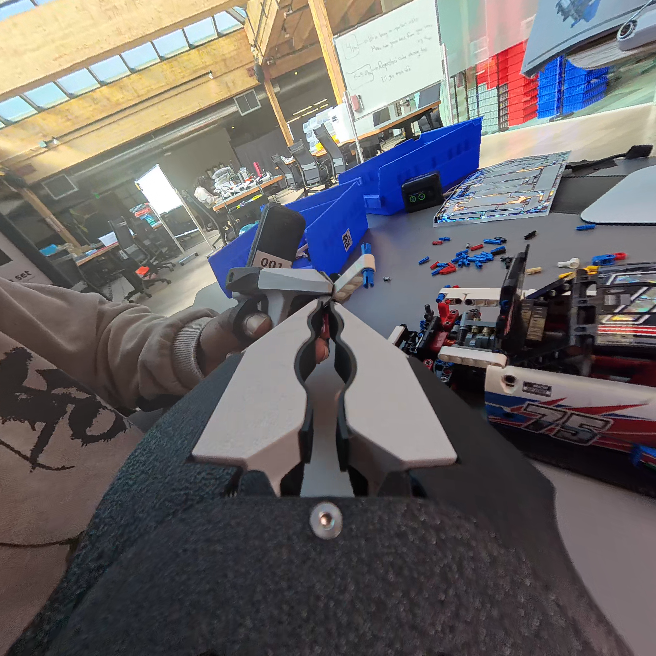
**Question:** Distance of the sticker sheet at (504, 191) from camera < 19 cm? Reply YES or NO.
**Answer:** NO.

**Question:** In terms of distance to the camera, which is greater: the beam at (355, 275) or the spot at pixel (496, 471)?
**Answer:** The beam at (355, 275).

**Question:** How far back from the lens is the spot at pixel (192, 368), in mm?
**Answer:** 290 mm.

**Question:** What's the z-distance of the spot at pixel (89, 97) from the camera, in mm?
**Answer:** 4911 mm.

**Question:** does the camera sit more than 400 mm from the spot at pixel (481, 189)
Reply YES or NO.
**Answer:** YES.

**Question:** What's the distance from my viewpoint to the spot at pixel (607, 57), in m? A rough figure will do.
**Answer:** 0.28 m.

